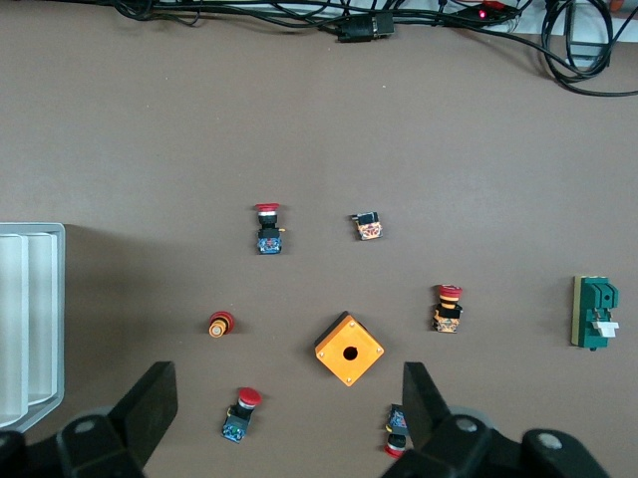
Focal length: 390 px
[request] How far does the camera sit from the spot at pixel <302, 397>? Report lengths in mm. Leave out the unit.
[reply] 640
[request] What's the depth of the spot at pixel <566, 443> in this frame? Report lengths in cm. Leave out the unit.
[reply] 10
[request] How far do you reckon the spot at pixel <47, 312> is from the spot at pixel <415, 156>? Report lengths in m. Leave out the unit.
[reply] 0.62
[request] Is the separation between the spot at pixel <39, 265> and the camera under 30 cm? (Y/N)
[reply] N.
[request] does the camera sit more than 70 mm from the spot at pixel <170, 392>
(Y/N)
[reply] Y.
